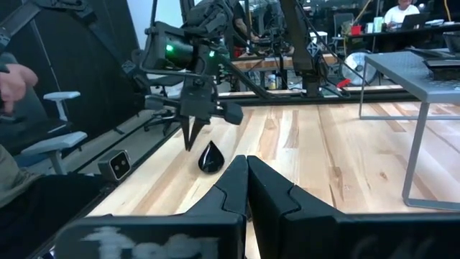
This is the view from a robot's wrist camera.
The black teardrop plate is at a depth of 428 mm.
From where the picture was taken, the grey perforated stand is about 265 mm away.
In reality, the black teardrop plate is 46 mm wide.
